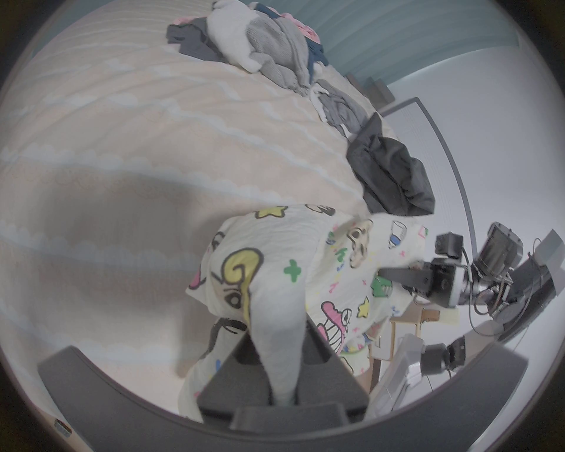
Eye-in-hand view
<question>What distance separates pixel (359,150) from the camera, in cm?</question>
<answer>Looks like 34 cm.</answer>
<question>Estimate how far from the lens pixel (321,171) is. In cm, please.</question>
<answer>Roughly 26 cm from the viewpoint.</answer>
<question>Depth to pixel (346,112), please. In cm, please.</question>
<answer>35 cm or so.</answer>
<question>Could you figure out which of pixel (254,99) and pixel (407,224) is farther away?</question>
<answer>Pixel (254,99) sits farther back.</answer>
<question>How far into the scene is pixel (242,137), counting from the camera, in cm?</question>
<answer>Pixel (242,137) sits about 17 cm away.</answer>
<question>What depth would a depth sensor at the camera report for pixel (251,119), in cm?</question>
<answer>Estimated at 18 cm.</answer>
